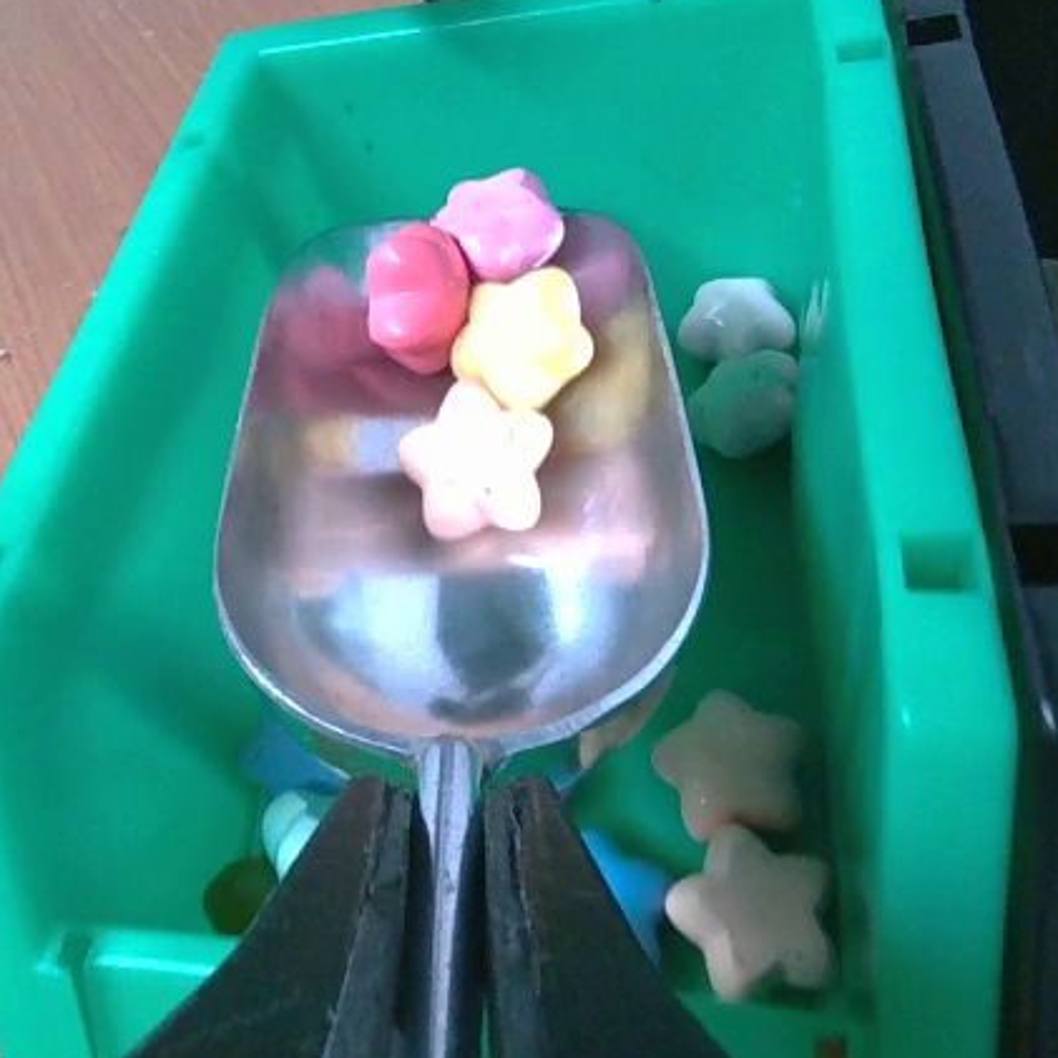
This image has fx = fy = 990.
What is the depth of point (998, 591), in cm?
9.1
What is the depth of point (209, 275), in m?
0.170
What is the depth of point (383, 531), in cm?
13.0
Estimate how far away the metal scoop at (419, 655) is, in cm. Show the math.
True size ≈ 4.7 cm
Edges: (246, 664), (680, 642)
Apparent size = √((680 - 246)² + (664 - 642)²) = 435 px
Depth = focal length · true size / apparent size = 990 · 4.7 / 435 = 10.7 cm
